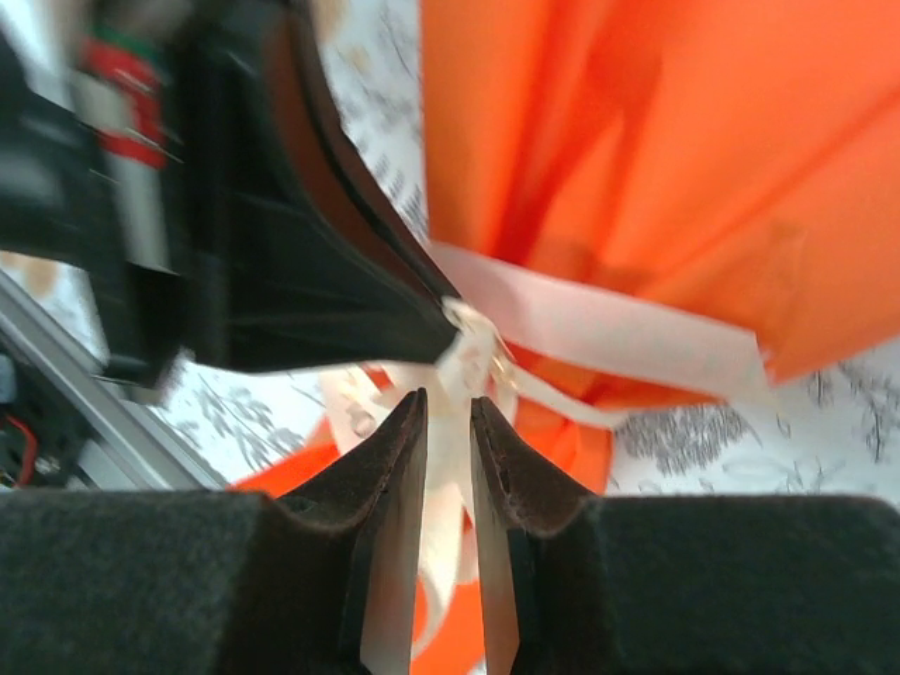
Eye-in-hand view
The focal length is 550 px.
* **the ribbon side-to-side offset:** 1.8 inches right.
